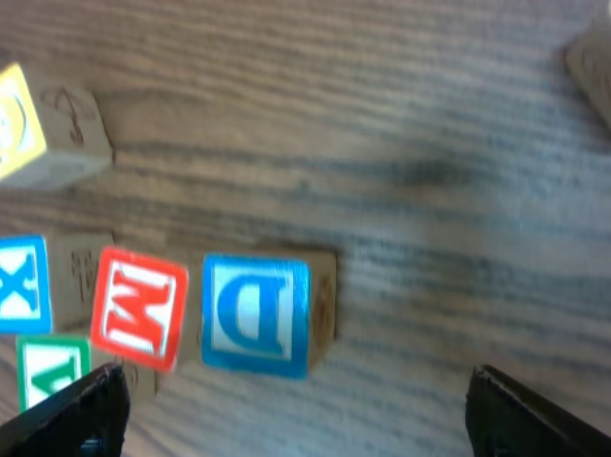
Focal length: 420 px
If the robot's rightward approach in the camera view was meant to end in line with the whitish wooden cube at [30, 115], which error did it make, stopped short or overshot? Overshot.
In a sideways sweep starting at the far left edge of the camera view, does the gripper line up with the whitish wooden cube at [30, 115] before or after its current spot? Before.
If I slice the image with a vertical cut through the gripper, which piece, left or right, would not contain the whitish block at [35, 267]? Right.
